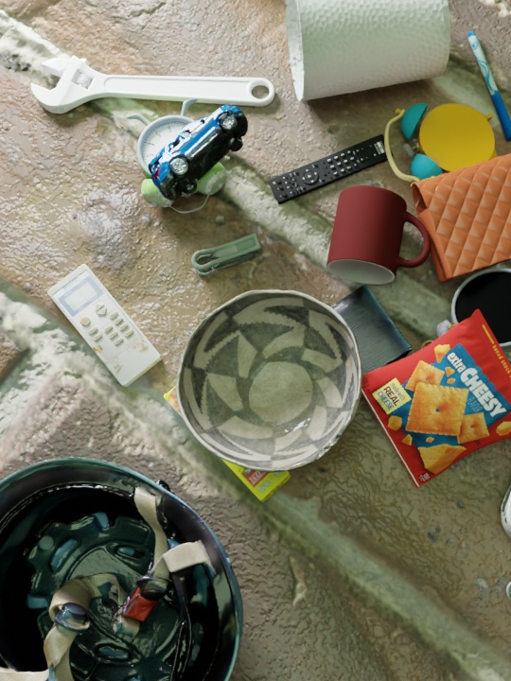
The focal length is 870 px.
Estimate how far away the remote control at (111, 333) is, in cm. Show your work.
Opposite edges: (65, 276), (143, 374)
Actual size across the line of sight: about 13.2 cm
Size in the image = sqrt((143 - 65)^2 + (374 - 276)^2) = 125 px
Distance from the camera = focal length * actual size / size in the image = 870 * 13.2 / 125 = 91.9 cm
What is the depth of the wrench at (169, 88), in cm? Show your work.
Opposite edges: (29, 88), (271, 81)
Actual size across the line of sight: about 27.3 cm
Size in the image = sqrt((271 - 29)^2 + (88 - 81)^2) = 242 px
Distance from the camera = focal length * actual size / size in the image = 870 * 27.3 / 242 = 98.1 cm
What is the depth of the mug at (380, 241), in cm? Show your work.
Opposite edges: (329, 244), (431, 244)
Actual size across the line of sight: about 10.6 cm
Size in the image = 431 - 329 = 102 px
Distance from the camera = focal length * actual size / size in the image = 870 * 10.6 / 102 = 90.4 cm
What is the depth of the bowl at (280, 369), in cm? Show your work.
Opposite edges: (177, 377), (362, 377)
Actual size across the line of sight: about 18.1 cm
Size in the image = 362 - 177 = 185 px
Distance from the camera = focal length * actual size / size in the image = 870 * 18.1 / 185 = 85.1 cm
